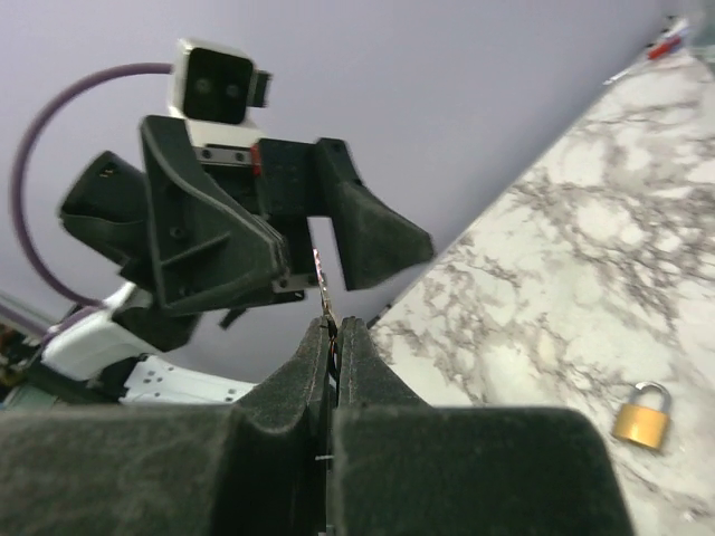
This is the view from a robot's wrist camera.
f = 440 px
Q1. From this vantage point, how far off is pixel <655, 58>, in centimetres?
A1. 64.1 cm

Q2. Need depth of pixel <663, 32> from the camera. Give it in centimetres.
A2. 70.2 cm

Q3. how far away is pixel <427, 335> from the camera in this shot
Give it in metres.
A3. 0.649 m

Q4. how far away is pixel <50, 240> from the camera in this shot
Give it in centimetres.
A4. 63.7 cm

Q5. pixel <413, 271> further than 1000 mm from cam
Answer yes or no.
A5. No

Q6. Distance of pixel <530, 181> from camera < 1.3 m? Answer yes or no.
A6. Yes

